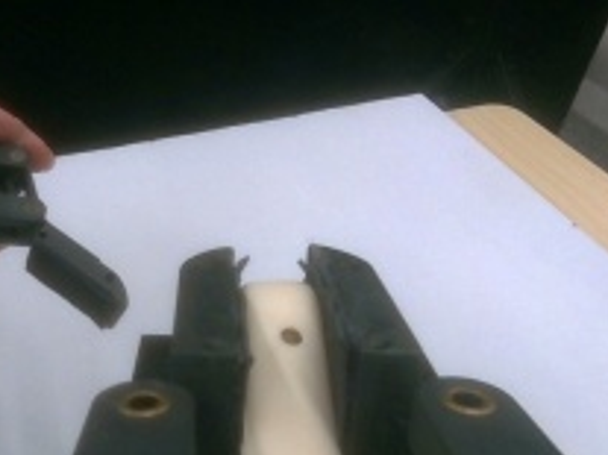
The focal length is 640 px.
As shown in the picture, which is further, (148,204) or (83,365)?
(148,204)

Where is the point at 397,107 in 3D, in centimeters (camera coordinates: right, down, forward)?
(7.9, -10.4, 57.6)

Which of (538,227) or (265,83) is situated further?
(265,83)

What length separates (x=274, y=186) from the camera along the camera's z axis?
47.5 centimetres

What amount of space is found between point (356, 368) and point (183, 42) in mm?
1115

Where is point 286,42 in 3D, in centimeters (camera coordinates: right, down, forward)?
(-3.8, -35.6, 125.3)

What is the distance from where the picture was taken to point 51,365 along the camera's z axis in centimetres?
32.9

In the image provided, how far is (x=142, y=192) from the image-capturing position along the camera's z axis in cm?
45.4

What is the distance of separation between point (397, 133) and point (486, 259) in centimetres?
15.2

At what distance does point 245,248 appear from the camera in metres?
0.419

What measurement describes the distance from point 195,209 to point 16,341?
0.156 meters

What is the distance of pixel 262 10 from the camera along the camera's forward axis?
1182 millimetres

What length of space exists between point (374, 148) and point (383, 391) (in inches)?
17.99

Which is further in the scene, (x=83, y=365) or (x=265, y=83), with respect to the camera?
(x=265, y=83)

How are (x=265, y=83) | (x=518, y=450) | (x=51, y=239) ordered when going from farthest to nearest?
(x=265, y=83) → (x=51, y=239) → (x=518, y=450)

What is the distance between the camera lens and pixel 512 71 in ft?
4.910

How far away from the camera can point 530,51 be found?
1.446 m

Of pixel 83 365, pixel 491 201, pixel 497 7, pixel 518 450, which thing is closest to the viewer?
pixel 518 450

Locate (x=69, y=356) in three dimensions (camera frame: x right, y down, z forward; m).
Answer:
(-0.129, 0.071, 0.335)

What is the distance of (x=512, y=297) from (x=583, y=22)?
3.653 feet

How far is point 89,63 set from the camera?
3.341 ft

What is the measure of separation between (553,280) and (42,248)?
12.87 inches

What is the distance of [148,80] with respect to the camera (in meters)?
1.105
